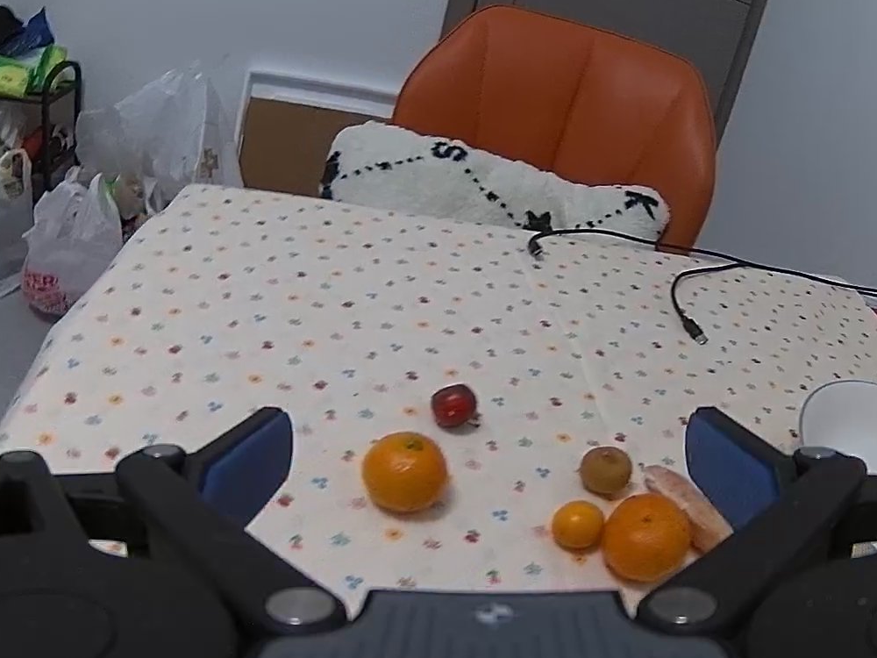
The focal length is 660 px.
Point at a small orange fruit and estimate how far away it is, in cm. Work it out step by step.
Pixel: (403, 468)
Edge pixels: (364, 484), (444, 460)
Size in pixels = sqrt((444 - 364)**2 + (484 - 460)**2) = 84 px
True size ~ 3.9 cm
Distance from the camera = focal length * true size / size in pixels = 660 * 3.9 / 84 = 30.6 cm
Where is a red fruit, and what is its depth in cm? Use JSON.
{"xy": [452, 404], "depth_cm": 34.7}
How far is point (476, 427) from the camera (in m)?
0.362
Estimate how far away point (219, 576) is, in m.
0.063
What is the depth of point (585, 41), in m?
0.988
